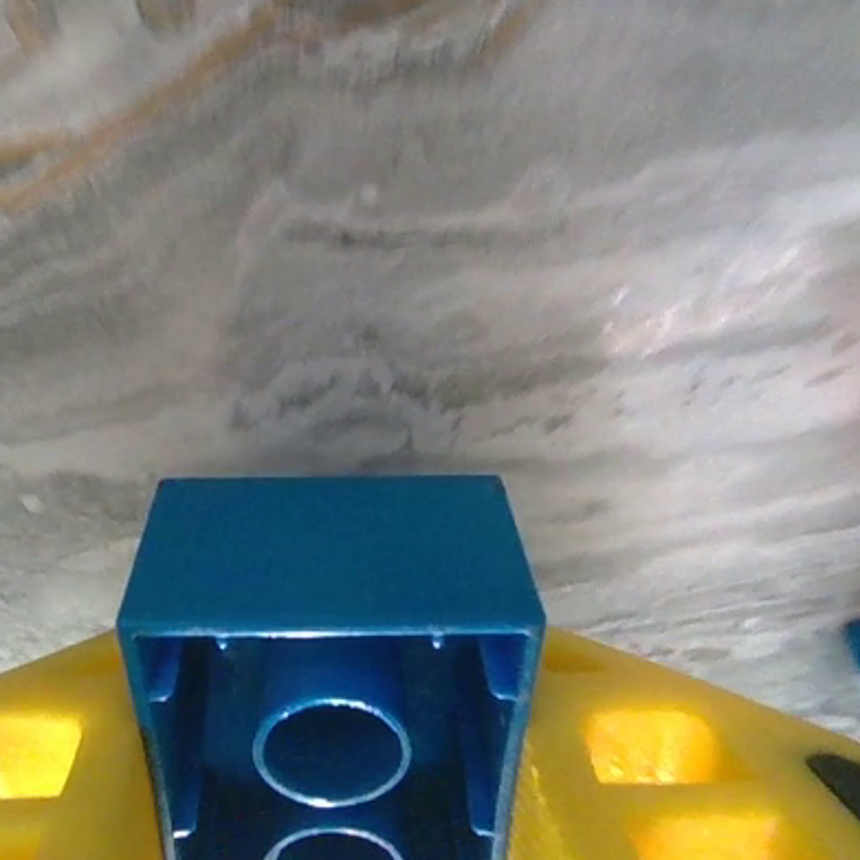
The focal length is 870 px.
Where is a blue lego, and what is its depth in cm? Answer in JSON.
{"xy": [359, 632], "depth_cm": 7.0}
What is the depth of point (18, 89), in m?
0.08
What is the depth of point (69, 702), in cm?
7.2
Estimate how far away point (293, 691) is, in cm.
7.7
